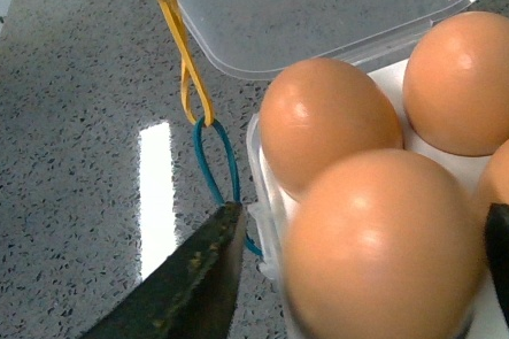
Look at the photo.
- So if I just push forward from here, do I pass within 2 cm of the egg at column 475, row 84?
- no
- How much more must the gripper move forward for its fingers to be level with the egg at column 475, row 84? Roughly is fine.
- approximately 3 cm
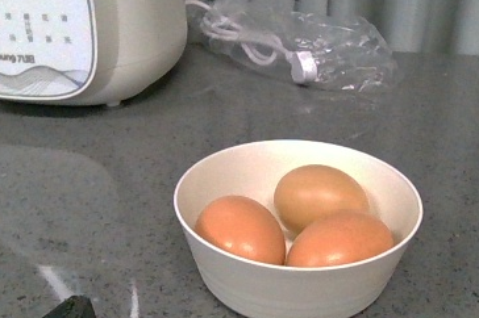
- So if I just push forward from here, do I pass within 2.9 cm of the egg at column 233, row 222?
- no
- How much more must the gripper move forward for its fingers to be level with the bowl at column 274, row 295? Roughly is fine.
- approximately 9 cm
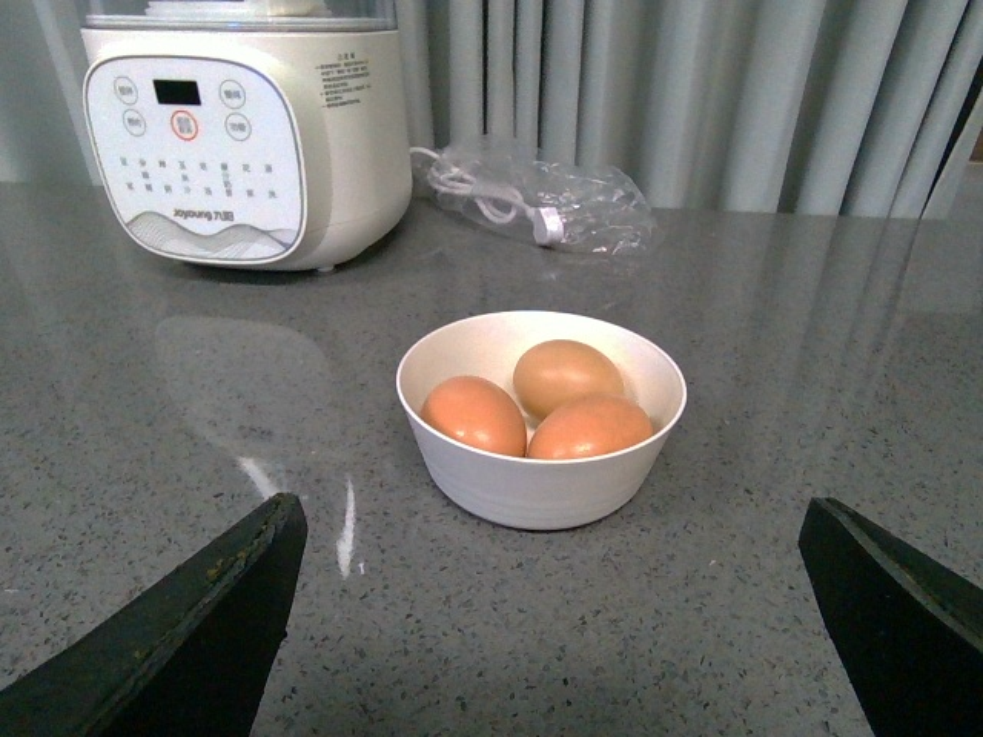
- How much more must the gripper move forward for its fingers to be level with the white bowl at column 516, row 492? Roughly is fine.
- approximately 9 cm
